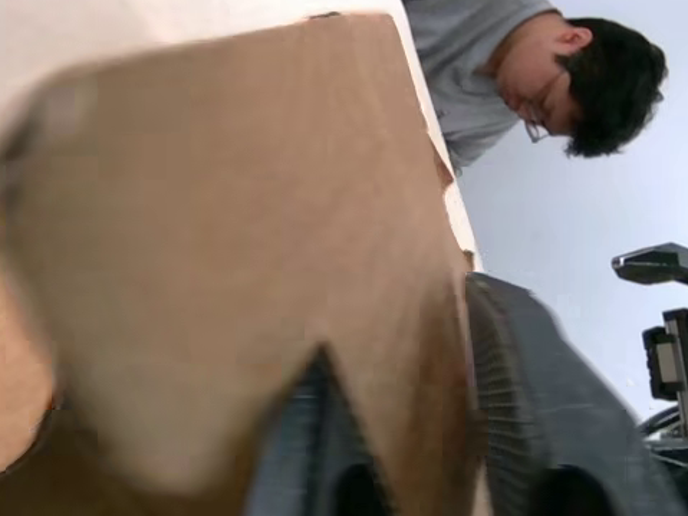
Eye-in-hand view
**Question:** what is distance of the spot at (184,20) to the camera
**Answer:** 197 millimeters

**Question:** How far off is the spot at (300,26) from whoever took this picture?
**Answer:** 80 millimeters

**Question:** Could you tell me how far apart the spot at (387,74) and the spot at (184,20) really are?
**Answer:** 132 millimeters

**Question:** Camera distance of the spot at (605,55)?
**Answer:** 887 millimeters

